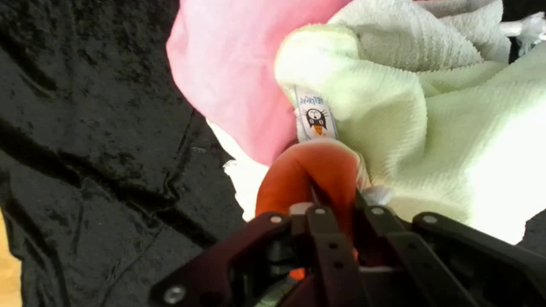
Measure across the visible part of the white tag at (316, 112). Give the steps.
Physical span ≈ 1.8 cm
Opposite edges: (300, 115), (329, 110)
Span in pixels = √((329 − 300)² + (115 − 110)²) = 29 px
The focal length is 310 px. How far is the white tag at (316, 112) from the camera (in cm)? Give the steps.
Depth = focal length × physical span / span in pixels = 310 × 1.8 / 29 = 19.2 cm
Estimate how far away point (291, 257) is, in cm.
12.1
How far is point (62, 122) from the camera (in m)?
0.331
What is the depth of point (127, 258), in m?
0.373
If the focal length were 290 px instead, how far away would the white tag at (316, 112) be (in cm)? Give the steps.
Depth = focal length × physical span / span in pixels = 290 × 1.8 / 29 = 18.0 cm
